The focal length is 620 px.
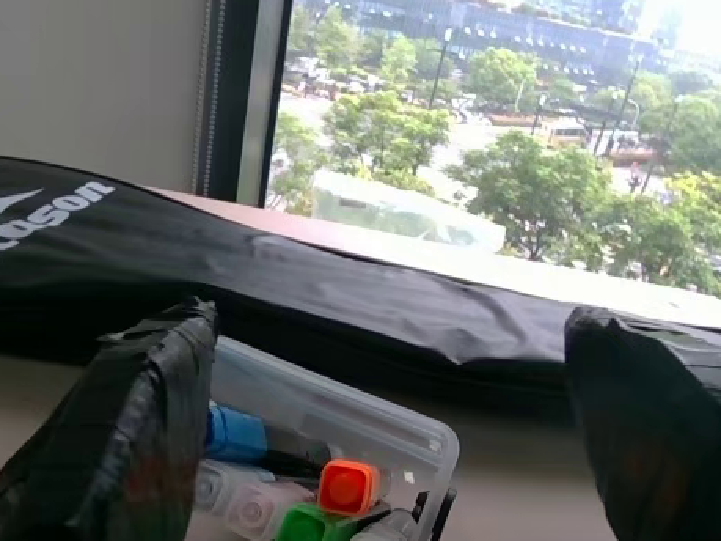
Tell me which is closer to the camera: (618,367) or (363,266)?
(618,367)

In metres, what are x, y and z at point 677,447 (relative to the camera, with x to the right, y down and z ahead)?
(0.036, 0.020, 0.072)

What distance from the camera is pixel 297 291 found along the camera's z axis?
313 millimetres

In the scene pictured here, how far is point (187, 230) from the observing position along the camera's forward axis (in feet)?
1.202

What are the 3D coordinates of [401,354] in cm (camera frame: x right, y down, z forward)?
(1.9, 4.0, 29.8)

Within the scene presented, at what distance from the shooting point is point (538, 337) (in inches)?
12.36

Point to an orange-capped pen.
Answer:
[349,485]

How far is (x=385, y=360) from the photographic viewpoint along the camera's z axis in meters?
0.304

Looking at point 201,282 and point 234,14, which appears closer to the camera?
point 201,282

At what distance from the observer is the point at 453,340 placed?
30.0cm

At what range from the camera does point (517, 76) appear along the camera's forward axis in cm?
115.2

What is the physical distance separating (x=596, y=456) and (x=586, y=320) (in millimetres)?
20

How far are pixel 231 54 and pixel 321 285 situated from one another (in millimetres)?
429

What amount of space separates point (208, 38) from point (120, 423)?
65.5 centimetres

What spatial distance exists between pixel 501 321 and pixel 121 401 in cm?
27.8

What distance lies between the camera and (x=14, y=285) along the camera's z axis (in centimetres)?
28.5

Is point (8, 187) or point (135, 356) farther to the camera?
point (8, 187)

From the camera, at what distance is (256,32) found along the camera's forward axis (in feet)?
2.173
